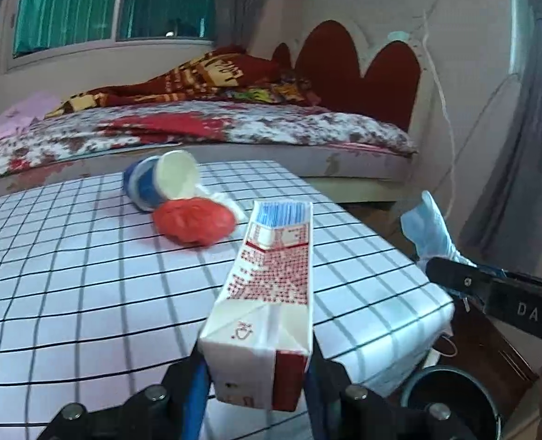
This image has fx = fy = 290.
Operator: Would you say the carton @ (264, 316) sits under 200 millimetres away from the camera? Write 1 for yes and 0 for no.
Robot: 1
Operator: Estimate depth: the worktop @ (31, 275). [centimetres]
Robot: In camera coordinates, the worktop @ (31, 275) has a depth of 23.7 centimetres.
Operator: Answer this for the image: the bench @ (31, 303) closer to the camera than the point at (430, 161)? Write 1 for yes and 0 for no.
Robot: 1
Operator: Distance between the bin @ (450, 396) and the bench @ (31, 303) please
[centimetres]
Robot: The estimated distance from the bench @ (31, 303) to the bin @ (450, 396) is 71.3 centimetres.
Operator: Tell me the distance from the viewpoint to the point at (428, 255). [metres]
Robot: The estimated depth of the point at (428, 255) from the camera is 0.182 metres.
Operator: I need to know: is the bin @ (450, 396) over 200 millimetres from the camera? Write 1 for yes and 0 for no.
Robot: 1
